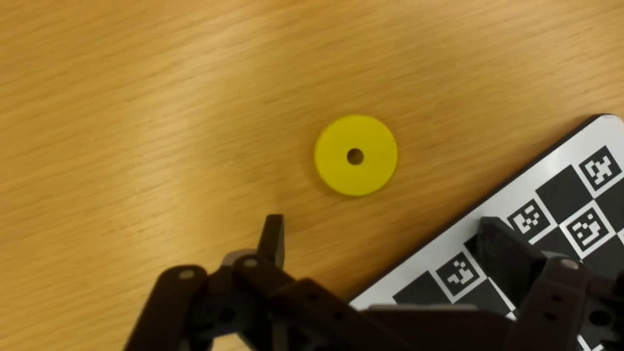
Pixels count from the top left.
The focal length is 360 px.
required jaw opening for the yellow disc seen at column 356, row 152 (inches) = 1.4
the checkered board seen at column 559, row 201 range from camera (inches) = 6.3
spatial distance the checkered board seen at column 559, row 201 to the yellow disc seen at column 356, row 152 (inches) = 3.7
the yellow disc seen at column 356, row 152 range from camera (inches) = 6.4
